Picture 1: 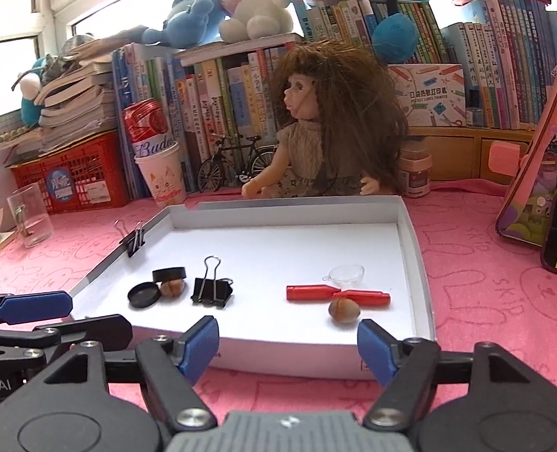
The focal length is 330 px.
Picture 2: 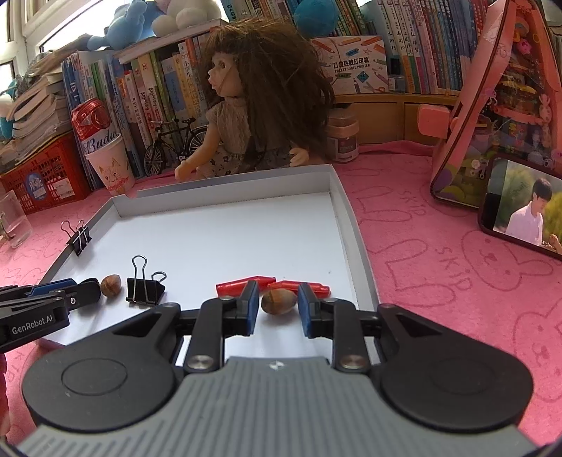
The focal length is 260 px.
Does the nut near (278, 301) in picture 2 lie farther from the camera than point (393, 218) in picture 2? Nope
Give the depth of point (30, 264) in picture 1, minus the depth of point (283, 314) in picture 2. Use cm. 25.0 centimetres
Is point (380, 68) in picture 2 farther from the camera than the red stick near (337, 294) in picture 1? Yep
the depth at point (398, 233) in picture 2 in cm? 22.7 centimetres
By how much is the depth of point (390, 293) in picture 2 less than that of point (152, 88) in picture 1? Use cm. 36.2 centimetres
